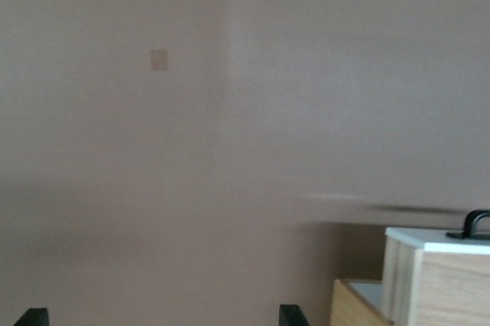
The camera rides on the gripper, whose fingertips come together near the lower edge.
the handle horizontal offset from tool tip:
Right 33.1 cm.
